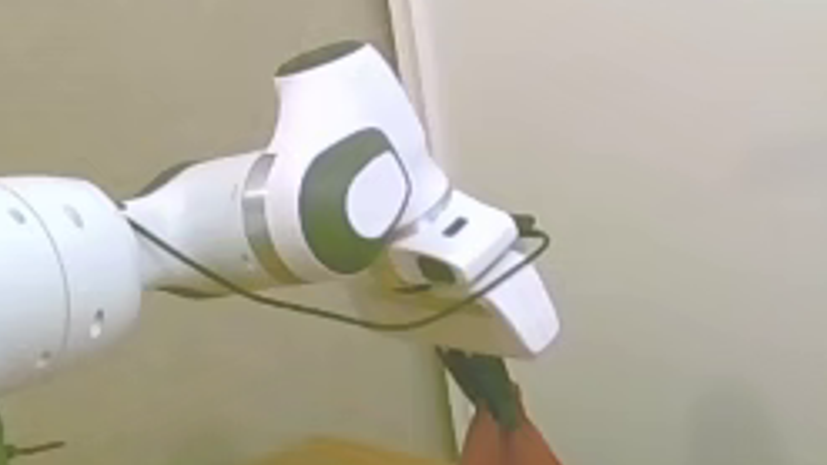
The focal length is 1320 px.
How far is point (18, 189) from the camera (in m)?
0.651
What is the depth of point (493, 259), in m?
0.934
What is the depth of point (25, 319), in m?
0.627
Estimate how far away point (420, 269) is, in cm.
94.7
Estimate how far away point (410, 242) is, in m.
0.945
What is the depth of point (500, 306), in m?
0.934
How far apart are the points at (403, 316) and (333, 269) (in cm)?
19.1
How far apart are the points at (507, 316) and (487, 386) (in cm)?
12.2
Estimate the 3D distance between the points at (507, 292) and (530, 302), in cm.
2.2
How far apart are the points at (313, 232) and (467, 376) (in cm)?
25.7
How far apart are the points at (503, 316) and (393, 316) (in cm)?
14.5
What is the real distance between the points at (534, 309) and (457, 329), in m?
0.080
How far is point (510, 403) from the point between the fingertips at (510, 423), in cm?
2.6
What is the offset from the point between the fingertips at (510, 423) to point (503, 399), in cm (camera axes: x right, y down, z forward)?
-0.5, -2.1, -2.6
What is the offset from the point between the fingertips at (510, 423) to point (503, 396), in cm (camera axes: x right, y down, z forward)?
-0.5, -2.4, -2.7
